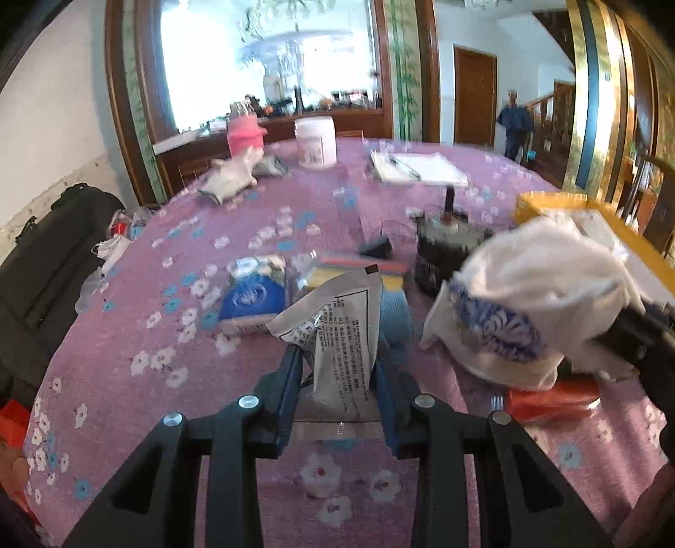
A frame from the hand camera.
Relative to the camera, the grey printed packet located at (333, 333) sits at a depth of eleven centimetres.
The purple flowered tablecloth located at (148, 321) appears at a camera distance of twenty-one centimetres.
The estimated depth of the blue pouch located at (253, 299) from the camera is nineteen centimetres.
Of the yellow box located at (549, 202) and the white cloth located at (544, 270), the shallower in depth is the white cloth.
